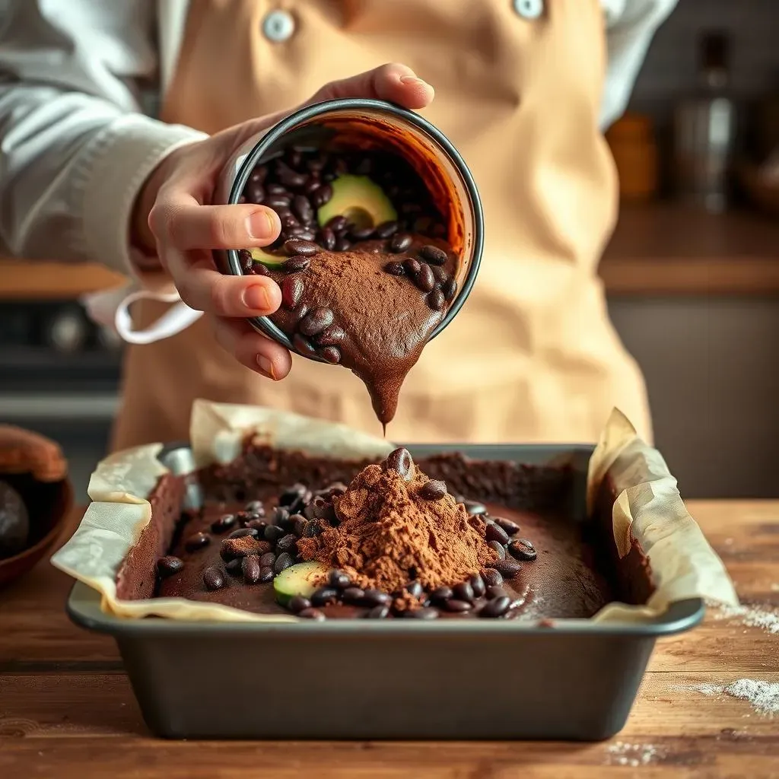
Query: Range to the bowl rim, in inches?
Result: 25.2
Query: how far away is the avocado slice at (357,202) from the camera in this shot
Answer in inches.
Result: 27.7
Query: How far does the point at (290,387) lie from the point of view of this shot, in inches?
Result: 33.3
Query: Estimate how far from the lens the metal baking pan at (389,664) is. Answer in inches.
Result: 22.5
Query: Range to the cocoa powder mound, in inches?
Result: 24.6
